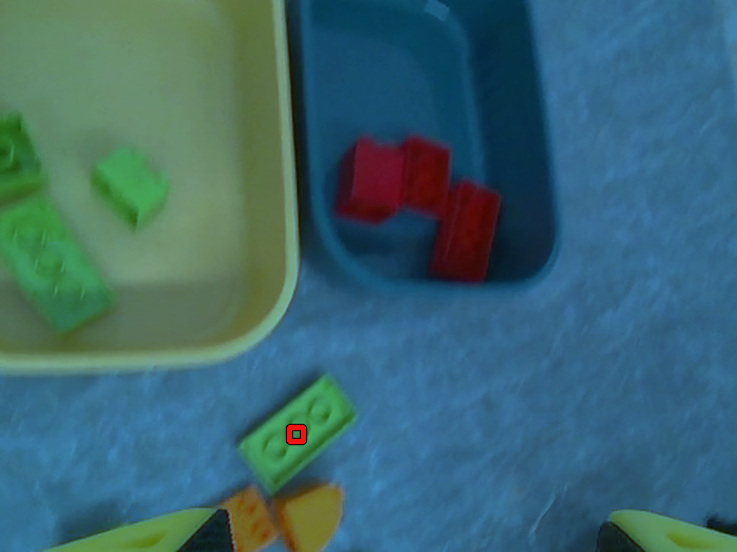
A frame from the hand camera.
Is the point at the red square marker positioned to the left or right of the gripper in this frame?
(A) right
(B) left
(B)
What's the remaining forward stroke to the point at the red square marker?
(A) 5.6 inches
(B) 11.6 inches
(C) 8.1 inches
(C)
